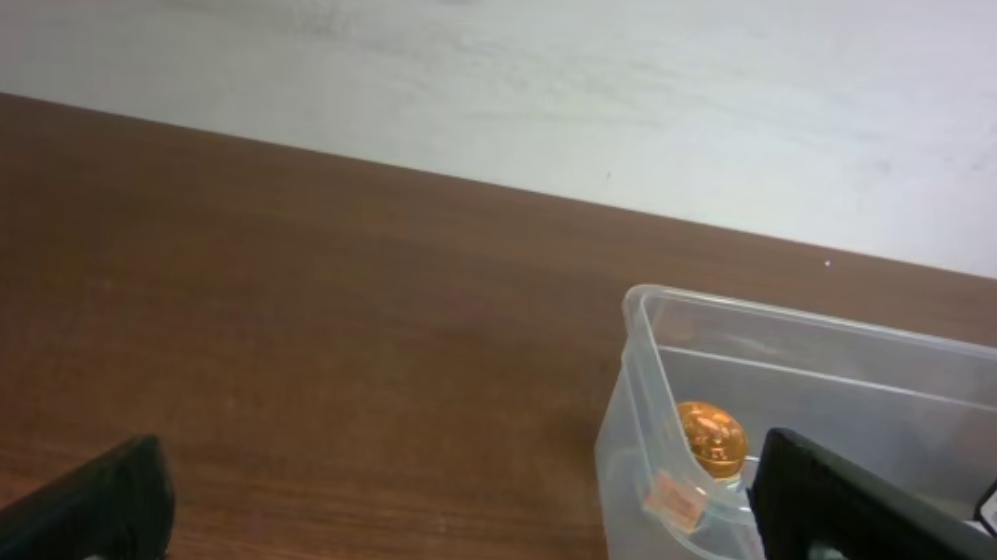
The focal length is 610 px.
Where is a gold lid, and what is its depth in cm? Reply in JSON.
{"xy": [717, 436], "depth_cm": 28.7}
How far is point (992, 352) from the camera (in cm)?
30.5
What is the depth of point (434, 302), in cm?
43.6
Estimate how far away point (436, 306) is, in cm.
43.2
